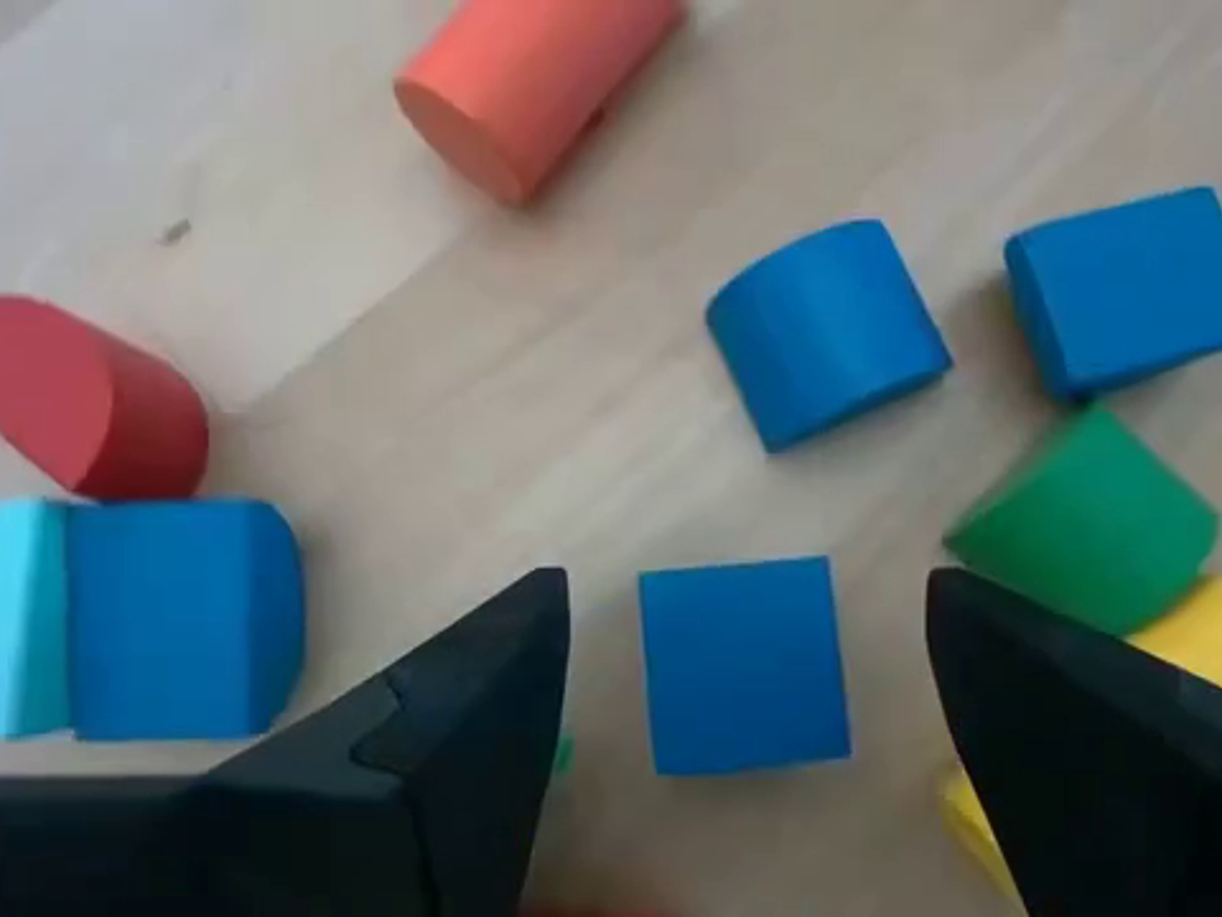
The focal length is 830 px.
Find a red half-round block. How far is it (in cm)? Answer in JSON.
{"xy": [59, 396], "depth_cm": 12.7}
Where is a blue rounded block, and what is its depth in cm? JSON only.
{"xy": [831, 327], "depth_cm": 14.2}
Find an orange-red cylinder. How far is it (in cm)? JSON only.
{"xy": [530, 90], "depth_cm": 14.2}
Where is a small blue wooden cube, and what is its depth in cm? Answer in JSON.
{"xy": [739, 663], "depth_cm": 12.4}
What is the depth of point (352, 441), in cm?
15.6
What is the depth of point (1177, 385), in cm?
16.4
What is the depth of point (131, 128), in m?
0.16
